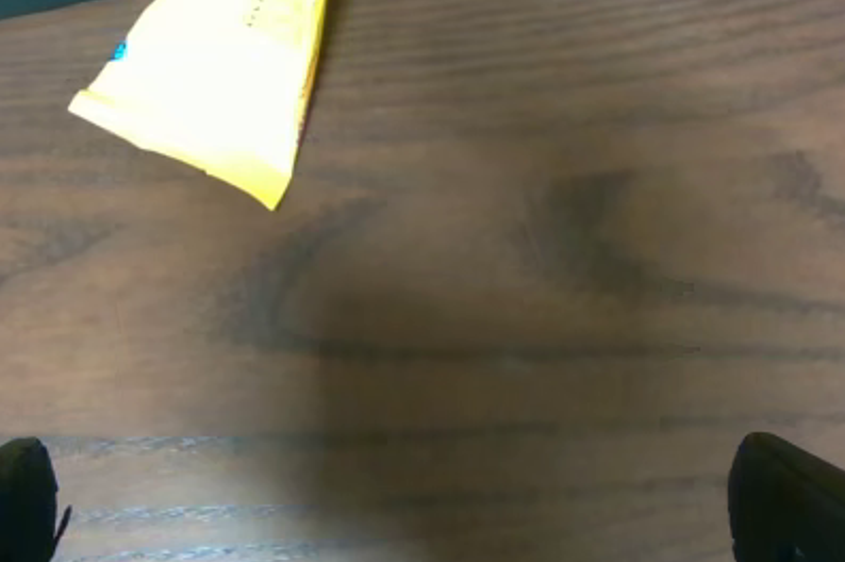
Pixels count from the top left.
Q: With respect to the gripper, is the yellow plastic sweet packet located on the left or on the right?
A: left
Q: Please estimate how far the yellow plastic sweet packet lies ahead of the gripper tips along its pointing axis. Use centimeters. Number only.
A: 13.0
